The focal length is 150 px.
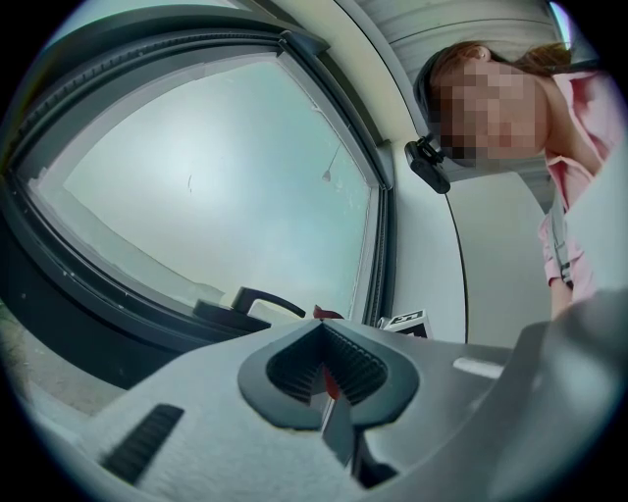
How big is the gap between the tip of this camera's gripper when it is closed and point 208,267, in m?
0.190

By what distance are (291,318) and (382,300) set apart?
332 mm

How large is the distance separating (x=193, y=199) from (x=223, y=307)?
0.166m

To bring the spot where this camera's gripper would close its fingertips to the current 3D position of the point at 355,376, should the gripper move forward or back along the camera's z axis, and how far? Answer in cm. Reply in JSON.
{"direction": "back", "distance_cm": 4.0}

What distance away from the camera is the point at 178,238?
16.4cm

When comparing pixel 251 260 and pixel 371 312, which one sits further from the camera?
pixel 371 312

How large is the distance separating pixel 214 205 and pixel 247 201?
2.43 inches

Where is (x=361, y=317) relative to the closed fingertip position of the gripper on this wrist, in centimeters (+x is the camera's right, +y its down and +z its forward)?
(13.9, 17.6, 34.1)

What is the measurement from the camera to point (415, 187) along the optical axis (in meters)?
0.692

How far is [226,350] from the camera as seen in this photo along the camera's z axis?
62 mm

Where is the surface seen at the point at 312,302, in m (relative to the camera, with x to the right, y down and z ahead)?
(-0.010, 0.135, 0.351)

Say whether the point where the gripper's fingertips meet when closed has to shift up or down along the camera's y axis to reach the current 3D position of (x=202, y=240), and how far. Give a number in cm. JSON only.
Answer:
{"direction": "up", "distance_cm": 6.4}

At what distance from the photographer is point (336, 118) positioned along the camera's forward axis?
480mm

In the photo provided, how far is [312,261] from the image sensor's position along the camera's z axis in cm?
36.7

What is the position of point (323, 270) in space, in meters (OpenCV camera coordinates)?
(0.018, 0.060, 0.395)

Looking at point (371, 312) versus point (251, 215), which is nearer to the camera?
point (251, 215)

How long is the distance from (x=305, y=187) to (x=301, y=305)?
11.56 inches

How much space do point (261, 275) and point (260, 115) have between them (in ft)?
1.231

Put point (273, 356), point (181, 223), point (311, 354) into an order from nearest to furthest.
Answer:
point (273, 356) < point (311, 354) < point (181, 223)

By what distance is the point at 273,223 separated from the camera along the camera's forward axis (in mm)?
291

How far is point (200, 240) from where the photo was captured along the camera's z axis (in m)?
0.188

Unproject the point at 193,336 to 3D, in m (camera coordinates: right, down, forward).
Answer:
(-0.132, 0.096, 0.118)

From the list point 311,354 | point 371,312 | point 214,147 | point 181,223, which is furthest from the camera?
point 371,312

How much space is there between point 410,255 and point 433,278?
0.429ft

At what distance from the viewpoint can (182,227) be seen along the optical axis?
0.168 meters

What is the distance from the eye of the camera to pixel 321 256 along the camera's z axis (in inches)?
15.53
